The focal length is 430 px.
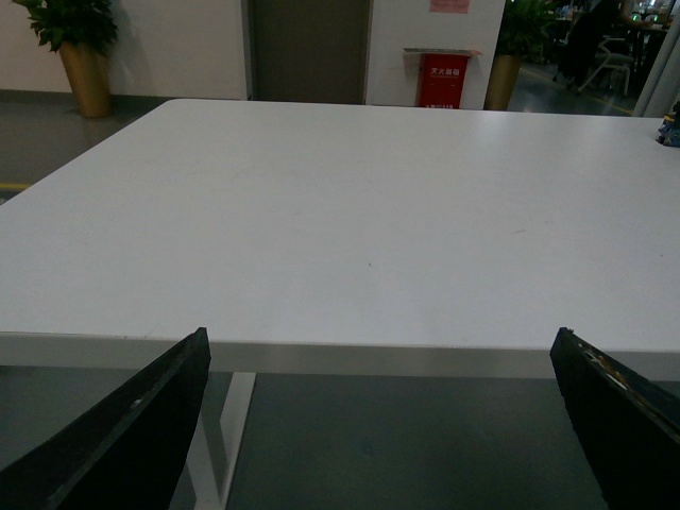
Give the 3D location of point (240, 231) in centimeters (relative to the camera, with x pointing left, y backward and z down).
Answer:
(8.5, -36.4, -2.6)

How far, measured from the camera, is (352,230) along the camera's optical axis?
37.3 centimetres

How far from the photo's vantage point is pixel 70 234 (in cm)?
35.2

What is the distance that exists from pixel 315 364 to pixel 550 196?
34.8cm

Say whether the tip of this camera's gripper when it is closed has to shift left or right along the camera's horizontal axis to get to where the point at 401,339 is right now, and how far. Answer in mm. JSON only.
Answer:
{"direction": "right", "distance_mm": 27}

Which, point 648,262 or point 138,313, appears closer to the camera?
point 138,313

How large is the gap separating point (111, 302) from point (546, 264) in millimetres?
319

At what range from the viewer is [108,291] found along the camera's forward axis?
0.284 meters

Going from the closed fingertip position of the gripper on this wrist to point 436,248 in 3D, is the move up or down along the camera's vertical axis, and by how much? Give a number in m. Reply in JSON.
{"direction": "up", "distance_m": 0.032}

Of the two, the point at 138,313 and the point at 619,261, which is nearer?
the point at 138,313

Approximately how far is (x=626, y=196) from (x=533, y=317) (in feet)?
0.969

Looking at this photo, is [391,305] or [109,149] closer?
[391,305]

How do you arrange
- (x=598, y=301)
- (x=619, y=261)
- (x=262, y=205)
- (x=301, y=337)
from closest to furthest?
(x=301, y=337), (x=598, y=301), (x=619, y=261), (x=262, y=205)

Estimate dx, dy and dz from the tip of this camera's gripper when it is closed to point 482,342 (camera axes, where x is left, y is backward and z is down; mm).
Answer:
(-76, -150, 27)

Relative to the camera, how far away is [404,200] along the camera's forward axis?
0.434 meters

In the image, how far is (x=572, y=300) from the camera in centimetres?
29.4

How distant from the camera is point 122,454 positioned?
0.221 feet

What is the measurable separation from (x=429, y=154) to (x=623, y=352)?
0.383 metres

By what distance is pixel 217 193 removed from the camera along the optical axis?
43.3cm

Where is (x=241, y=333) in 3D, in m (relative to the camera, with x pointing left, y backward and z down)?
(0.058, -0.252, 0.043)

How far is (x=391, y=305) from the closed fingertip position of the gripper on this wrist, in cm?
18.1

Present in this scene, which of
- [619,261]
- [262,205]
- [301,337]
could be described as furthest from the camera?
[262,205]

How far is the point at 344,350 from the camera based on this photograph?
0.815 ft

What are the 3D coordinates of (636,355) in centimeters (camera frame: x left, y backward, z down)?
(-17.9, -25.3, 5.7)

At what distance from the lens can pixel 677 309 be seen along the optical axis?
0.947ft

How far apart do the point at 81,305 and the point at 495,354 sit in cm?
26.0

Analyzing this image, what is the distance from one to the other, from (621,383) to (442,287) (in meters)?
0.222
